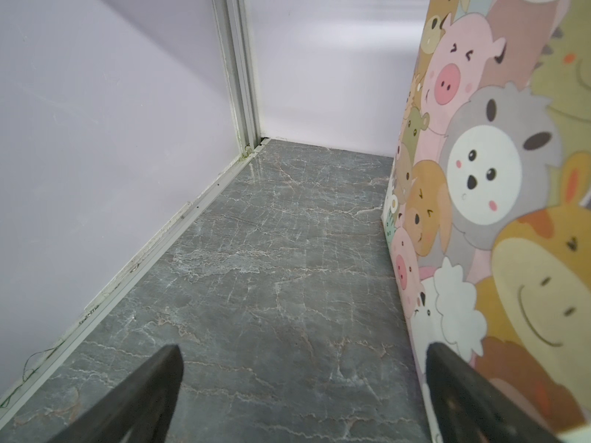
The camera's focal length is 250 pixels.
the depth at pixel (515, 333)? Tell me briefly. Answer: About 94 mm from the camera.
What's the camera's distance to pixel (175, 208)? Answer in a sentence. Answer: That's 372 mm.
Is pixel (10, 88) farther from the camera than pixel (86, 91)? Answer: No
For this photo, is pixel (385, 367) or pixel (83, 143) closer to the camera? Answer in a sentence. Answer: It looks like pixel (385, 367) is nearer.
How much distance separates the camera from pixel (431, 198)? Tell me briefly. Answer: Roughly 156 mm from the viewpoint.
Length of the straight line joining pixel (83, 143) and pixel (385, 367)? Tell me briefly. Answer: Straight line: 333 mm.
how far is pixel (86, 91) from pixel (515, 333) in real life
Answer in a sentence. Answer: It comes to 358 mm.
